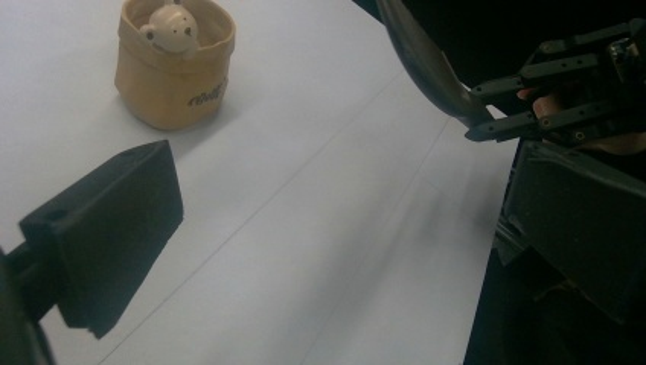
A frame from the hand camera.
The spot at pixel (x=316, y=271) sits 254 mm from the camera.
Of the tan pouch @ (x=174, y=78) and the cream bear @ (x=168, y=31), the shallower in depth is the cream bear.
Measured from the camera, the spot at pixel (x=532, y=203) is 79 mm away.
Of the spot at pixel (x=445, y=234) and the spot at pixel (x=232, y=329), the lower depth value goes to the spot at pixel (x=232, y=329).
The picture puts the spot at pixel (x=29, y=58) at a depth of 259 mm.
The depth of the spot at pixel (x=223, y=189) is 262 mm.
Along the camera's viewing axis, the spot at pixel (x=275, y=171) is 291 mm out.
